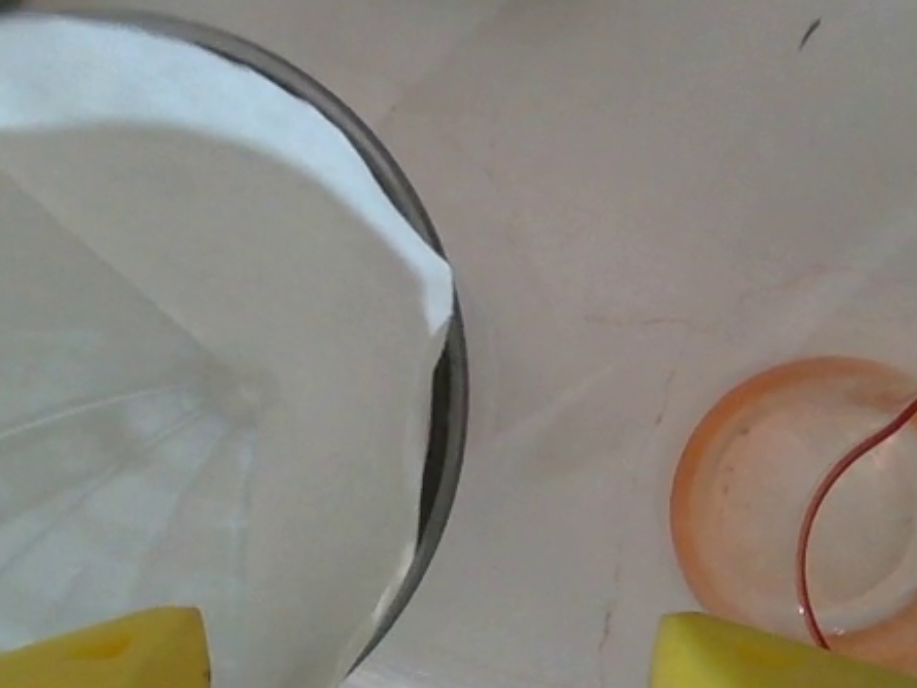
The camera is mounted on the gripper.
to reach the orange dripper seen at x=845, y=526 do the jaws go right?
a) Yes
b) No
a) Yes
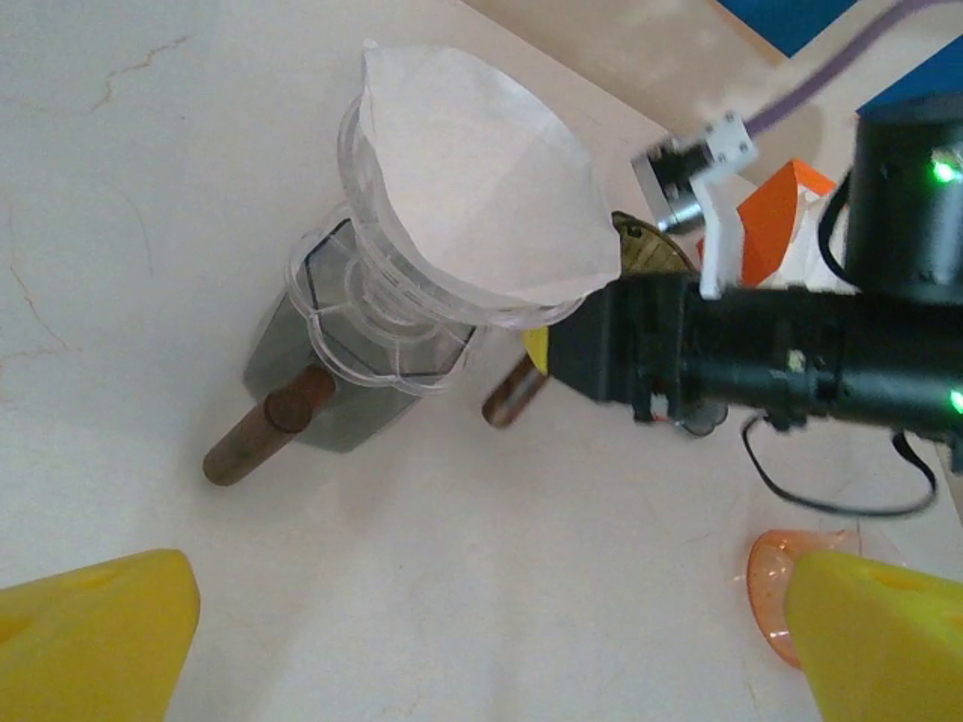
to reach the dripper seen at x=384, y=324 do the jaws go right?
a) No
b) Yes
a) No
